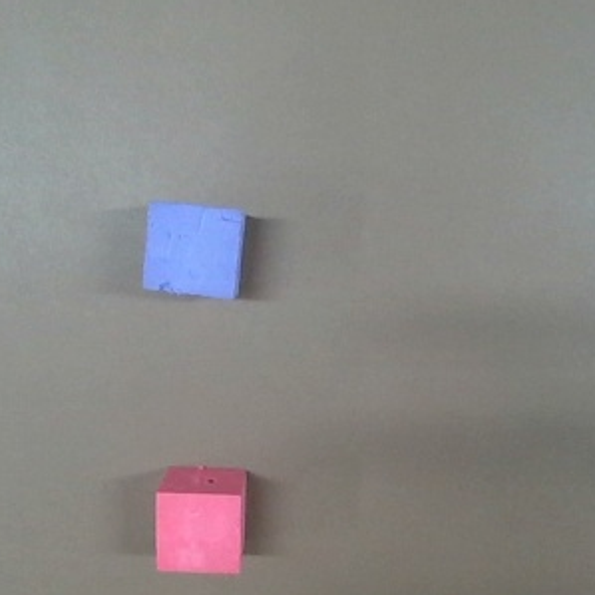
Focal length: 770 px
Prompt: Range to the pinkish-red cube at x=201, y=518?
Response: Approximately 54.1 cm.

Prompt: open gripper how much for the pinkish-red cube at x=201, y=518?
Response: Probably around 6.3 cm.

Prompt: Any idea how far the pinkish-red cube at x=201, y=518 is from the purple-blue cube at x=192, y=251?
Response: Looks like 18.5 cm.

Prompt: If I'm looking through this camera, how far away is the purple-blue cube at x=192, y=251?
Response: It's 50.9 cm away.

